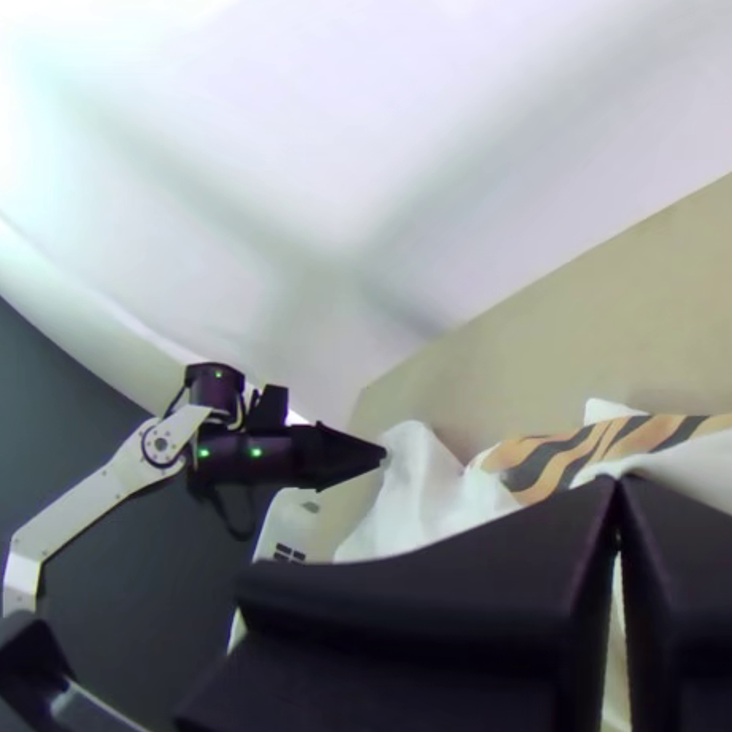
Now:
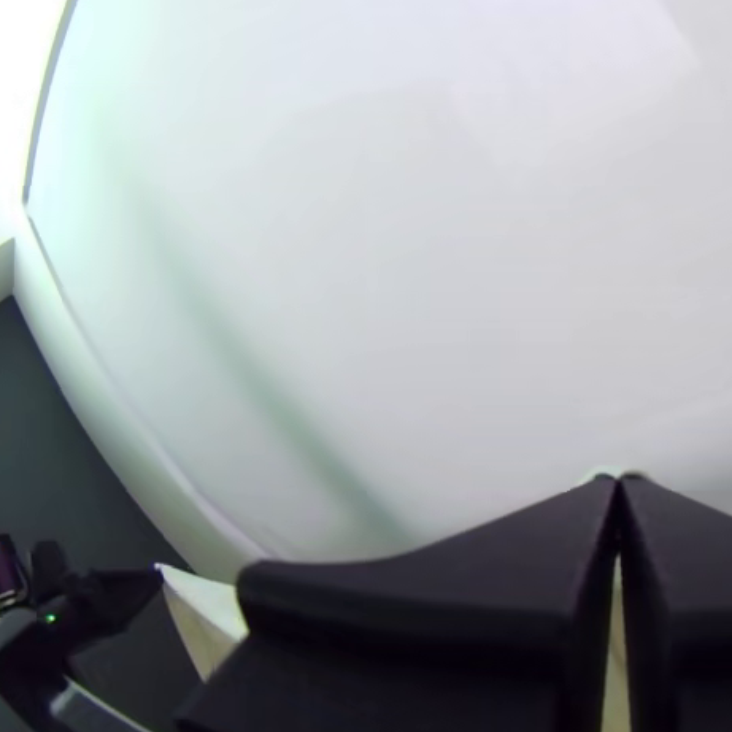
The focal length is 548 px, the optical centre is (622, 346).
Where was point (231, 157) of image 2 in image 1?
out of view
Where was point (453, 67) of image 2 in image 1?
out of view
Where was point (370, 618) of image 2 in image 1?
on the gripper
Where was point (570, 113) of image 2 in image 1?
out of view
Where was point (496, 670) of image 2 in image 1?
on the gripper
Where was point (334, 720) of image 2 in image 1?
on the gripper
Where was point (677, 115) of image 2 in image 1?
out of view
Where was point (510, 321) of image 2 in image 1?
out of view
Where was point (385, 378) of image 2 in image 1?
[249, 63]
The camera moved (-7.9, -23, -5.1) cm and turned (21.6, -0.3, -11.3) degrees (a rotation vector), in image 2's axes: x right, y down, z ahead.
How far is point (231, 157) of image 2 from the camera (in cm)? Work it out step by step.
Same point in image 1: out of view, so can't triangulate
Depth by eye: about 46.6 cm
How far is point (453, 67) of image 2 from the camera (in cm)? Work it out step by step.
Same point in image 1: out of view, so can't triangulate
Depth by eye: about 38.4 cm
